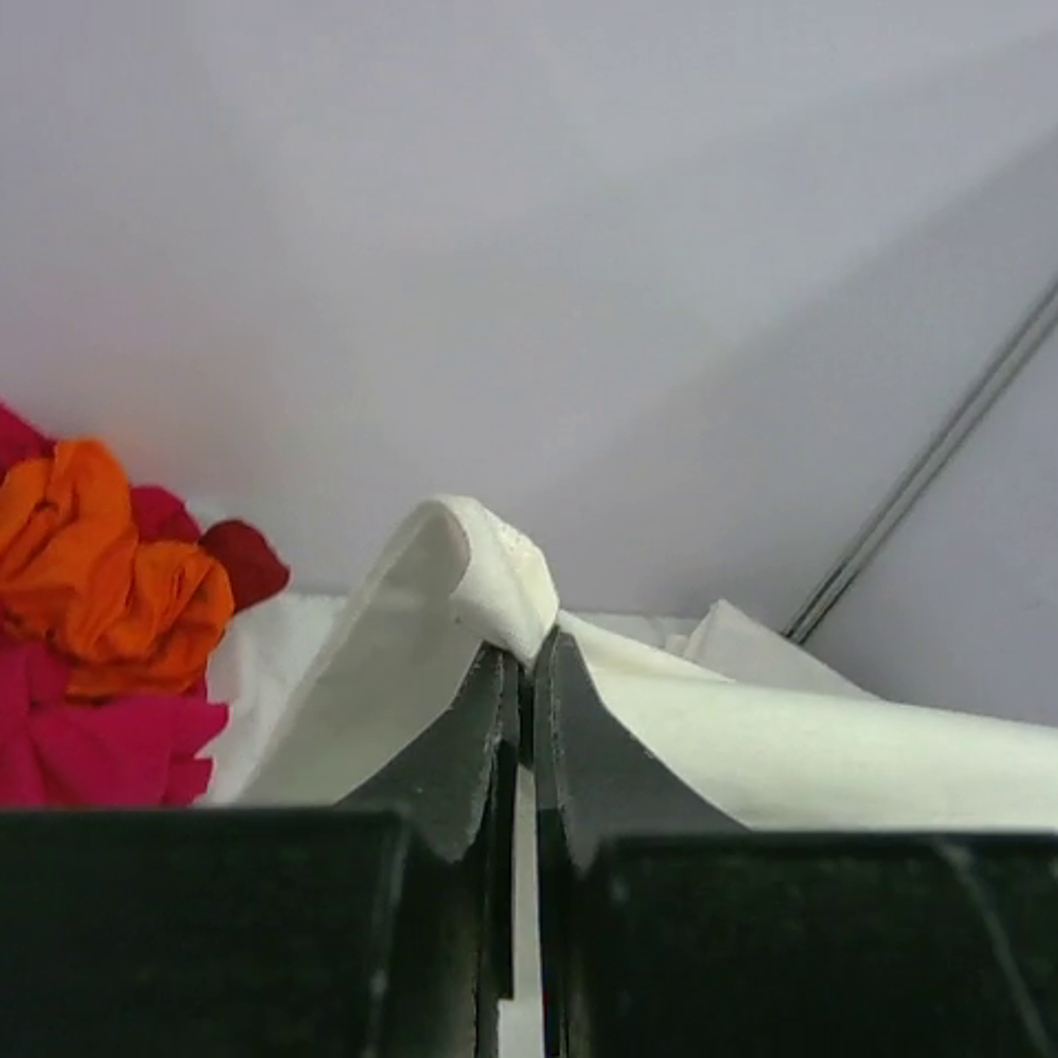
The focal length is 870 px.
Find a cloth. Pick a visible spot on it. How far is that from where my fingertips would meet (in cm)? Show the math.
Where the fingertips would meet: at (527, 641), depth ≈ 14.9 cm
Cloth: at (135, 607), depth ≈ 69.9 cm
Forward = object depth - fingertip depth = 69.9 - 14.9 = 55.0 cm
Right of the fingertips ≈ -32.5 cm
Down from the fingertips ≈ 4.2 cm
Total distance = sqrt(forward^2 + right^2 + down^2) = sqrt(55.0^2 + (-32.5)^2 + 4.2^2) = 64.0 cm
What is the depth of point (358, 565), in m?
0.951
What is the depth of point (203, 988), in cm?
3.0
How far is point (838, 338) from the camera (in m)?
0.927
